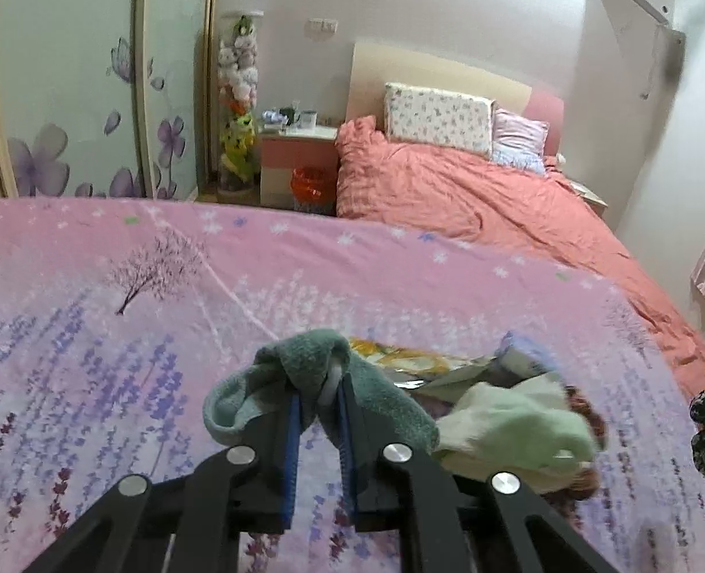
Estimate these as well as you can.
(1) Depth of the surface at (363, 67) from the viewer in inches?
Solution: 68.1 in
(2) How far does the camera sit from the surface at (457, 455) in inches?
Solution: 6.0 in
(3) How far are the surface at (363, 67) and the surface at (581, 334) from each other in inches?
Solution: 75.3 in
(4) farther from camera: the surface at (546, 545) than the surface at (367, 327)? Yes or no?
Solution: no
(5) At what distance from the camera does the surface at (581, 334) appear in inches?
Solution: 13.0 in
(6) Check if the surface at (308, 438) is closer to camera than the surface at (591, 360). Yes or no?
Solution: yes
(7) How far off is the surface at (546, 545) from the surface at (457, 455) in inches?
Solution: 4.4 in
